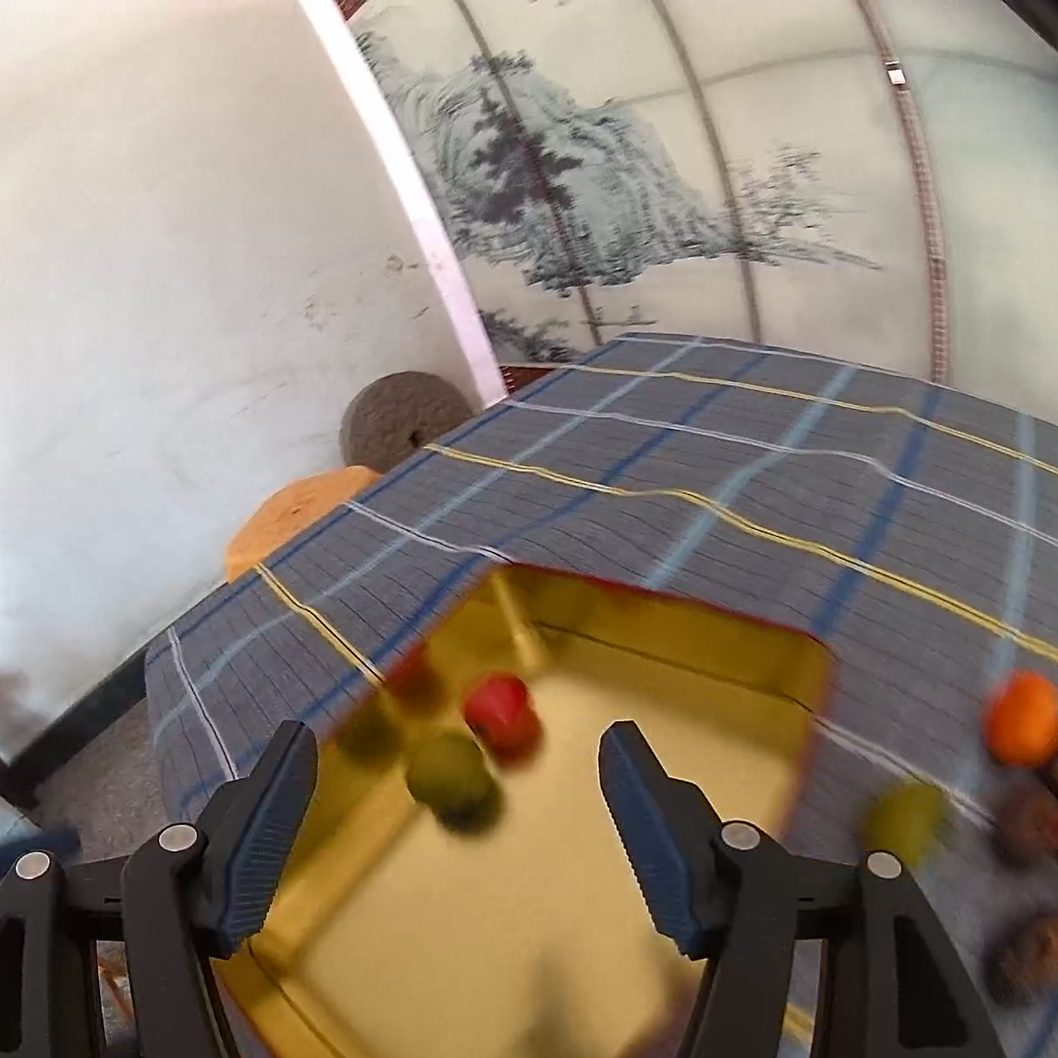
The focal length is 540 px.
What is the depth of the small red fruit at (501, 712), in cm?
25.8
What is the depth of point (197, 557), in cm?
153.6
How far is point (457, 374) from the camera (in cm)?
177.5
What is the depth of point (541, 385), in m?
0.595
